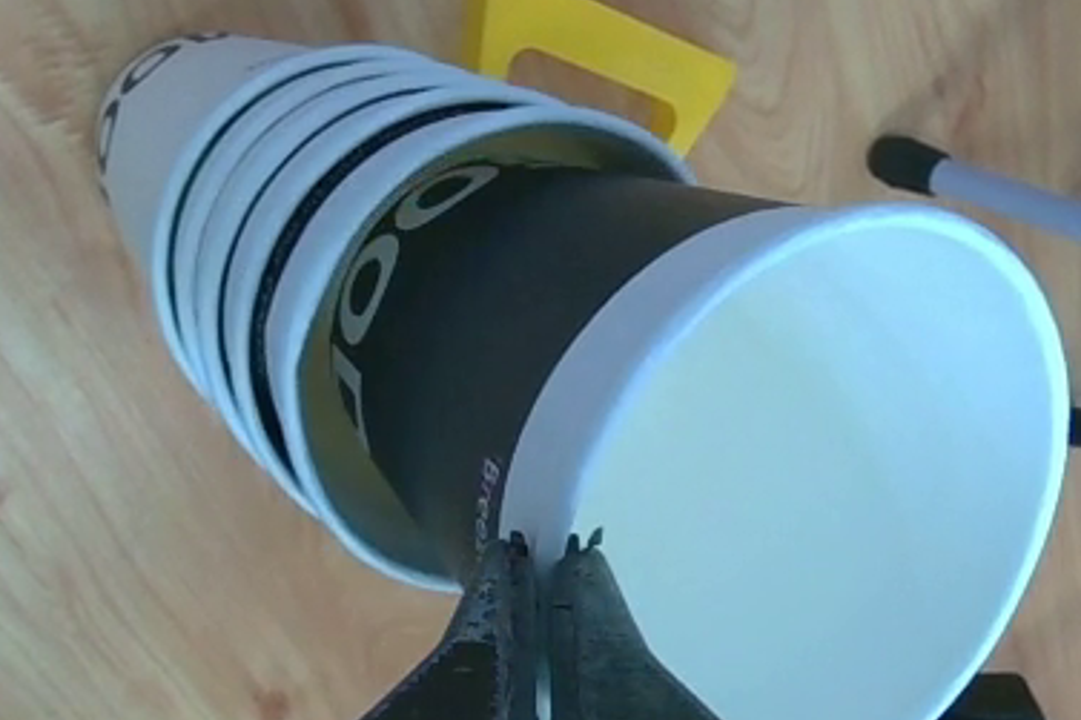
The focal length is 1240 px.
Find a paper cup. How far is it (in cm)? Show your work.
Pixel: (726, 377)
Opposite edges: (400, 203), (1021, 589)
Apparent span = sqrt((1021 - 400)^2 + (589 - 203)^2) = 731 px
True span: about 11.6 cm
Distance from the camera = focal length * true span / apparent span = 1240 * 11.6 / 731 = 19.7 cm
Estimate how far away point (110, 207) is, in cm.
33.0
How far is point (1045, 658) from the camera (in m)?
0.69
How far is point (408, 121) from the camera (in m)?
0.23
